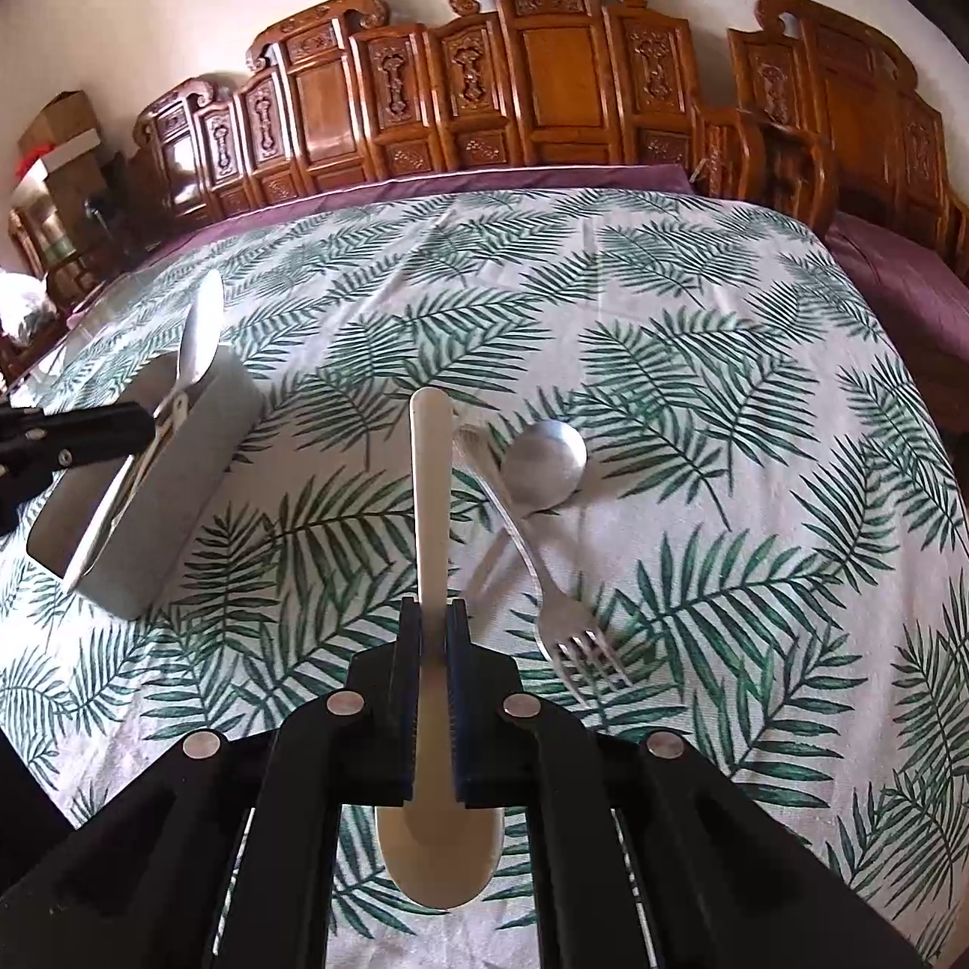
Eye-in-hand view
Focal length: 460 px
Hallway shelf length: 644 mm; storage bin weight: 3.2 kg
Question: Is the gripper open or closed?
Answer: The gripper is closed on the handle of a spoon.

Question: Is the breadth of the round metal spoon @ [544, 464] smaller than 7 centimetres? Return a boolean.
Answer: true

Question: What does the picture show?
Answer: A black gripper holds a cream-coloured spoon above a leaf-patterned tablecloth with other cutlery on it.

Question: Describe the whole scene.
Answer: A table is covered with a white cloth printed with green leaves, and a fork, a spoon and a grey box of cutlery are on it. A black gripper holds a pale spoon in front, while another black gripper reaches in from the left. Carved wooden seats with purple cushions stand behind the table.

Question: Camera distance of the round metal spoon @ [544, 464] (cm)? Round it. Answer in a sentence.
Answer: The camera is 23 centimetres from the round metal spoon @ [544, 464].

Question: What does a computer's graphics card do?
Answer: It produces the images that are shown on the screen.

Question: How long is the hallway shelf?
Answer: The hallway shelf is 644 mm long.

